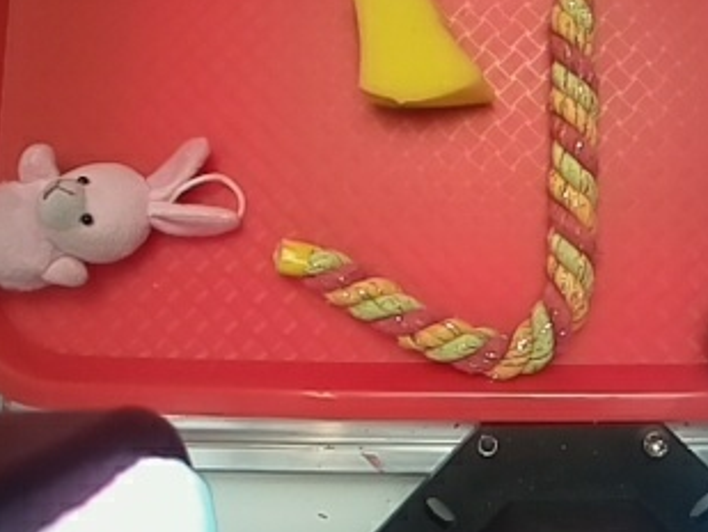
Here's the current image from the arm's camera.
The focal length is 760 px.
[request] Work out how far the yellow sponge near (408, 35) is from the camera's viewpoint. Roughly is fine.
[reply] 10 in
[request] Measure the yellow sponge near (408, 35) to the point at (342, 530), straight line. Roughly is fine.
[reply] 7 in
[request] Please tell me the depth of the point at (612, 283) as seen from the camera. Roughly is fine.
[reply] 11 in
